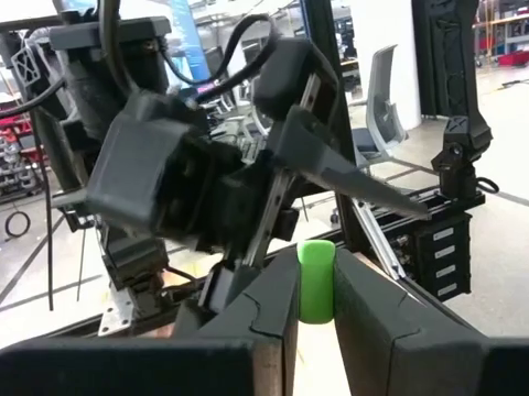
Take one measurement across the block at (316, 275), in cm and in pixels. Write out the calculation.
True size ≈ 2.3 cm
Edges: (316, 240), (316, 323)
Size in the image = 323 - 240 = 83 px
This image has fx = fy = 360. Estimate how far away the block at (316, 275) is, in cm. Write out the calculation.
Distance from the camera = focal length * true size / size in the image = 360 * 2.3 / 83 = 10.0 cm
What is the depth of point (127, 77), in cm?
18.9
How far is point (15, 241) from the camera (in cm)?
374.9
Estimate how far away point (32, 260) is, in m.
3.19
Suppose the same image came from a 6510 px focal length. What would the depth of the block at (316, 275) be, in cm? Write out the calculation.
Distance from the camera = focal length * true size / size in the image = 6510 * 2.3 / 83 = 180.4 cm
